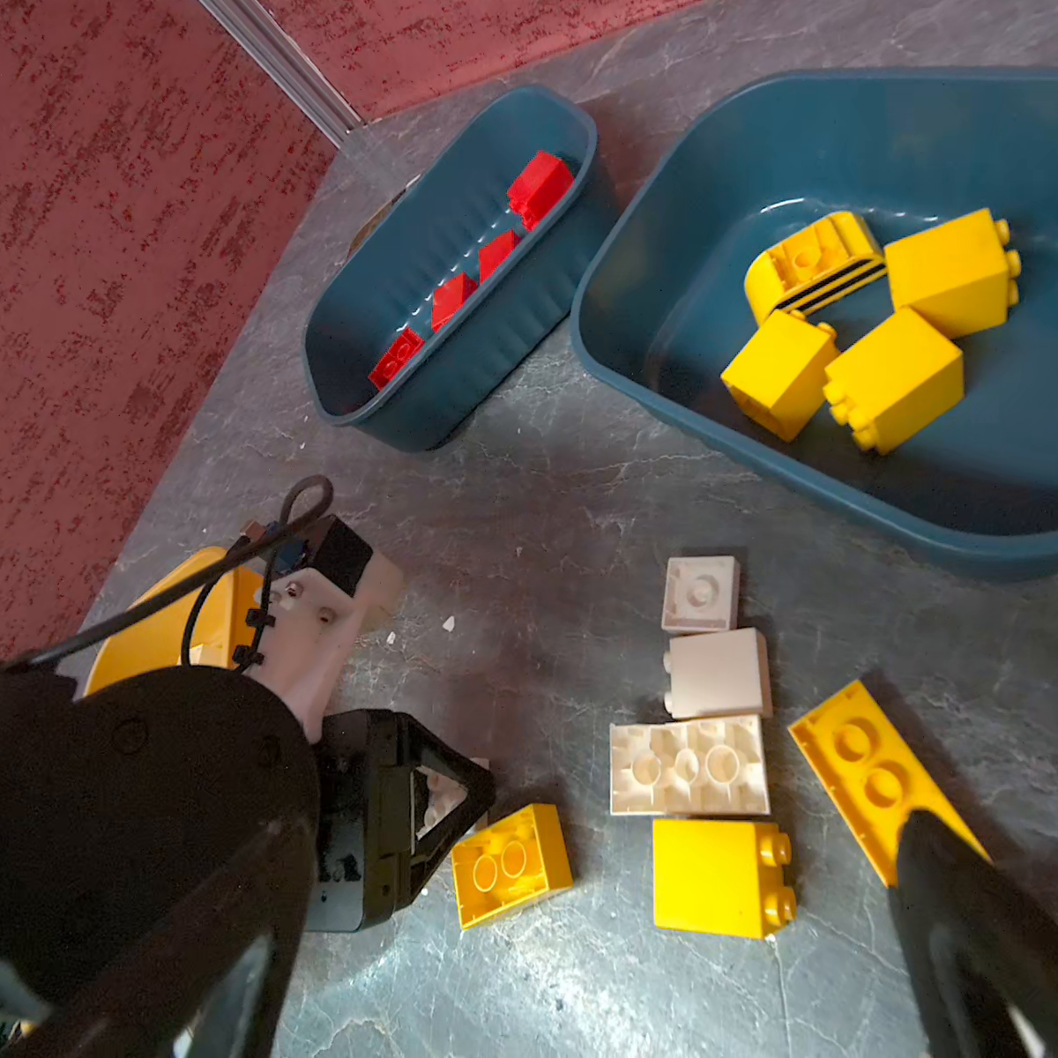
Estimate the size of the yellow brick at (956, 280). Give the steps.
Physical size ~ 4.3 cm
Endpoints: (937, 227), (974, 331)
Apparent size = sqrt((974 - 937)**2 + (331 - 227)**2) = 110 px
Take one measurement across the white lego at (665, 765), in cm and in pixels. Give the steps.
Physical size ~ 6.2 cm
Endpoints: (611, 765), (763, 765)
Apparent size = 763 - 611 = 152 px
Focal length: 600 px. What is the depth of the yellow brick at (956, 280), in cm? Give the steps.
Depth = focal length * physical size / apparent size = 600 * 4.3 / 110 = 23.5 cm
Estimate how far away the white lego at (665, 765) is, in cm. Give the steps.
Depth = focal length * physical size / apparent size = 600 * 6.2 / 152 = 24.5 cm
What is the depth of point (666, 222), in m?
0.314
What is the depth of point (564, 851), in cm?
25.8
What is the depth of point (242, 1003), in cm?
8.2
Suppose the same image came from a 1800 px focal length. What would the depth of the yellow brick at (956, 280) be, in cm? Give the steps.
Depth = focal length * physical size / apparent size = 1800 * 4.3 / 110 = 70.4 cm
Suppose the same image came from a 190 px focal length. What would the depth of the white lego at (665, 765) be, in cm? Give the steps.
Depth = focal length * physical size / apparent size = 190 * 6.2 / 152 = 7.8 cm
